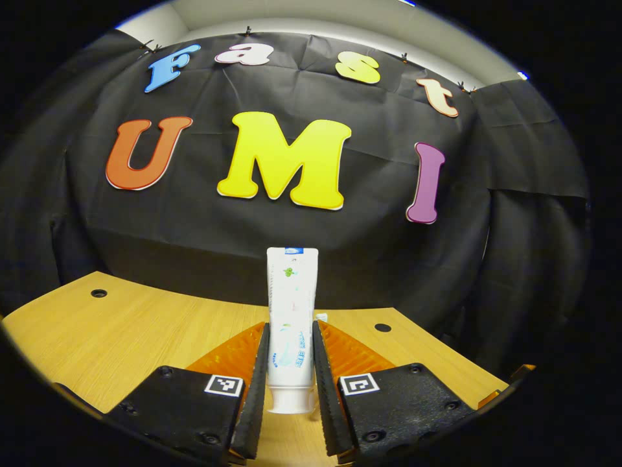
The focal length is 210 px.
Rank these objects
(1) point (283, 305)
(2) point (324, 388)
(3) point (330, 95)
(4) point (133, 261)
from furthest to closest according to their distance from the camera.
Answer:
(3) point (330, 95)
(4) point (133, 261)
(1) point (283, 305)
(2) point (324, 388)

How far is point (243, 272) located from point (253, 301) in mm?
108

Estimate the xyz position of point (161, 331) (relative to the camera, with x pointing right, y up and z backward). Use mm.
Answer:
(-309, -234, -301)

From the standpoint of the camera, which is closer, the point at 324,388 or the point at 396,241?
the point at 324,388

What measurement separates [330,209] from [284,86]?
1.609 ft

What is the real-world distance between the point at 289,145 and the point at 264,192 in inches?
6.74

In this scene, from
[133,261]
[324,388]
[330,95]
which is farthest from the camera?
[330,95]

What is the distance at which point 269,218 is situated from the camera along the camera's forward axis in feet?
1.775

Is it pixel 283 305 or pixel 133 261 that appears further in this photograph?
pixel 133 261

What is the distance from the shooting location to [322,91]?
21.38 inches

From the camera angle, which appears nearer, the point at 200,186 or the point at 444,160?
the point at 200,186

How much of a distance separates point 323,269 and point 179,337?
1.407 feet

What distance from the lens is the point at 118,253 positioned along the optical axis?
0.427 m

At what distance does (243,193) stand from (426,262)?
65.0cm

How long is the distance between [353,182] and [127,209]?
2.251 ft

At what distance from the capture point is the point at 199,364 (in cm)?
7.1

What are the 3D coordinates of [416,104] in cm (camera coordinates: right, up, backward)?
(44.3, 59.3, -60.0)

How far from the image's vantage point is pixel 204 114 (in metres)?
0.470

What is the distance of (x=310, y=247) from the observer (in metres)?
0.572

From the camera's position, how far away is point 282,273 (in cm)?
13.4

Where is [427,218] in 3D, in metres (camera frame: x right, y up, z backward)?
(0.394, 0.058, -0.621)

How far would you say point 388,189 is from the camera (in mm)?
618

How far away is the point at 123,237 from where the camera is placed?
42.7 centimetres
